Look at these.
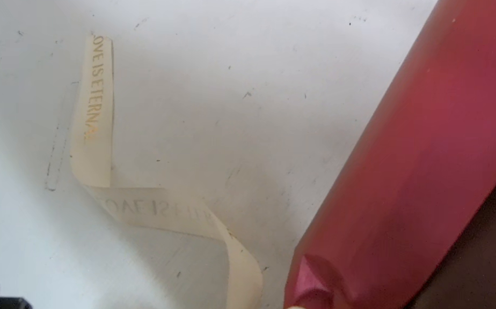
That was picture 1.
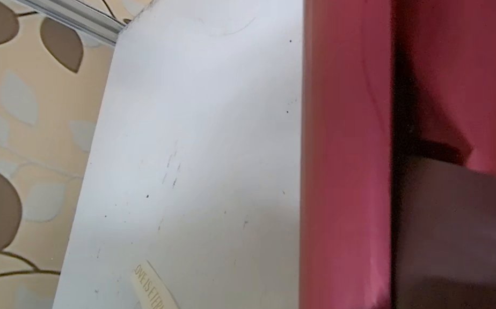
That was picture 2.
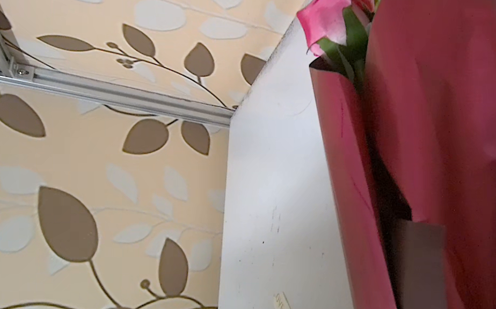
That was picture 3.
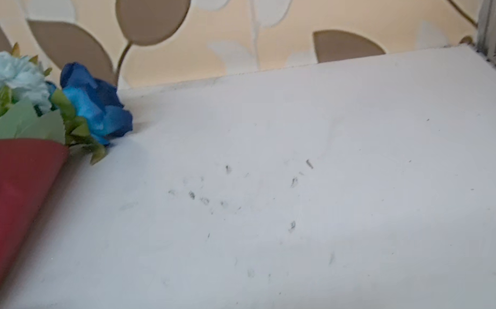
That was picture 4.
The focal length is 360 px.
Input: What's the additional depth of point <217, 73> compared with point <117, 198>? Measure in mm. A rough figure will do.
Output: 197 mm
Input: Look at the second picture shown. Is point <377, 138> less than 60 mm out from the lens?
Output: nope
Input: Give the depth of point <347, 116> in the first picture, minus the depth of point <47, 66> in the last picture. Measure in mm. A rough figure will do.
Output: -328 mm
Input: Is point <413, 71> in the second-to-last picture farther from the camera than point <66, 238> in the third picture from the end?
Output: nope
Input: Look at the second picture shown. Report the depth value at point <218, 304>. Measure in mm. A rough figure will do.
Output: 256 mm
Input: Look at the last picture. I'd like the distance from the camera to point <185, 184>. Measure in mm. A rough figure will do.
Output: 315 mm
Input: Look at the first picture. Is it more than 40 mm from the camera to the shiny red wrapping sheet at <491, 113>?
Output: yep
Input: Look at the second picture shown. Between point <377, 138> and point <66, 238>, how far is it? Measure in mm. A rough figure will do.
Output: 670 mm
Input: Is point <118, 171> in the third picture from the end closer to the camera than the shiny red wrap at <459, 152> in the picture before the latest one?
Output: nope
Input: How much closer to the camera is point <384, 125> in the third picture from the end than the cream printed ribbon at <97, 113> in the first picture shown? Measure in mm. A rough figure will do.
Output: 205 mm
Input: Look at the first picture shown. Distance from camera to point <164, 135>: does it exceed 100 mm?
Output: yep
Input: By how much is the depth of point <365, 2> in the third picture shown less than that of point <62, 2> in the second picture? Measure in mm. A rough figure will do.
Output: 440 mm
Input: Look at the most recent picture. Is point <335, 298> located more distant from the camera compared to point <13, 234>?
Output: nope
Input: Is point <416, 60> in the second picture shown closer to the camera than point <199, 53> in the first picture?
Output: yep
